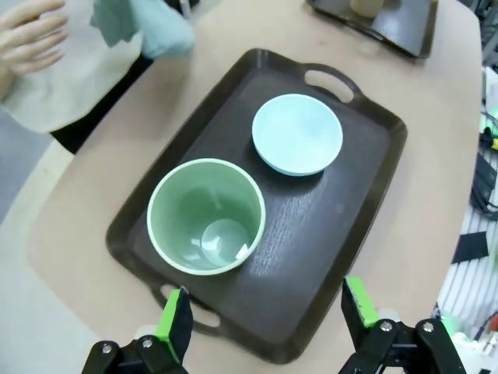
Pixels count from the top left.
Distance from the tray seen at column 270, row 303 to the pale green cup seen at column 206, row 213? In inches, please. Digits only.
5.3

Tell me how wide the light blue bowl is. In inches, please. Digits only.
4.5

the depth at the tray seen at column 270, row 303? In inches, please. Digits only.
13.0

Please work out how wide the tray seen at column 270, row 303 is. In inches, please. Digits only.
11.2

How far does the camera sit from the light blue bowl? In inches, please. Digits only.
13.8

